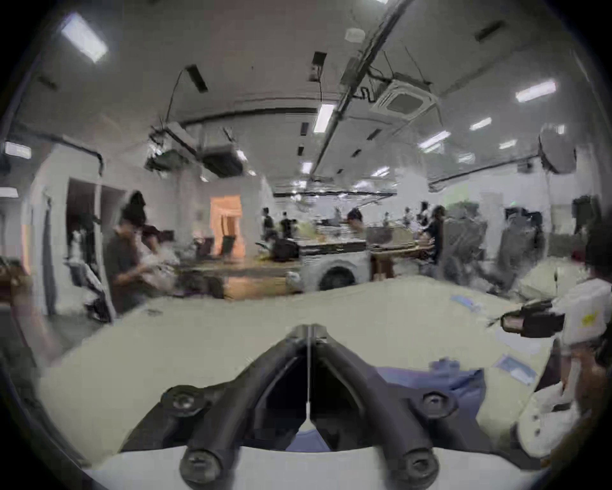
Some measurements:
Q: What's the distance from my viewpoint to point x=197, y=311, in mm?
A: 1015mm
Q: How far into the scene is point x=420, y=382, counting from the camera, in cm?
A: 30.7cm
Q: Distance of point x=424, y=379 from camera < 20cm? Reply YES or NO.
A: NO
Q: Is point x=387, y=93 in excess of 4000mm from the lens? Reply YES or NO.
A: NO
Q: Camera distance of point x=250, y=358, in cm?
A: 53.2cm
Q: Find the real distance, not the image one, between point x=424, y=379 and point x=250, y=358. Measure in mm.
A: 542mm
